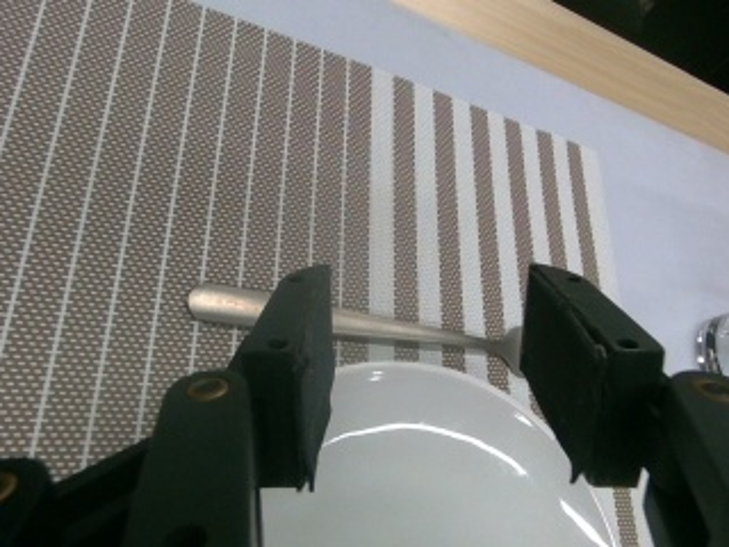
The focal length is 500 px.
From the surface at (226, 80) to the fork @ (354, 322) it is 0.109 meters.
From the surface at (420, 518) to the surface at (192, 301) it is 0.112 meters.
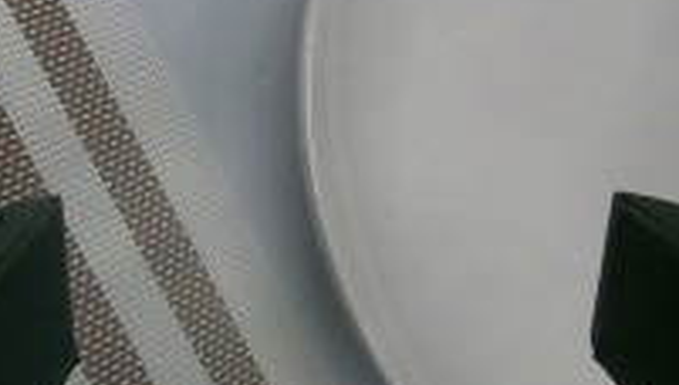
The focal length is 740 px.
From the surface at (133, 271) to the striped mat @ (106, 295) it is 0.008 meters.
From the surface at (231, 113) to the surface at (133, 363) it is 0.062 meters.
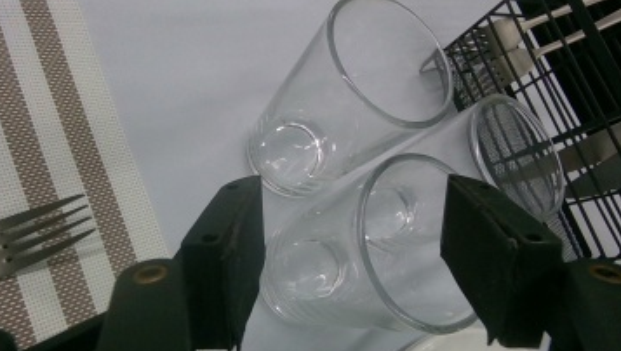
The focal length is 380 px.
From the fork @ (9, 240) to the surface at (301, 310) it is 0.133 meters.
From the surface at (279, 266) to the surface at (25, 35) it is 0.175 meters.
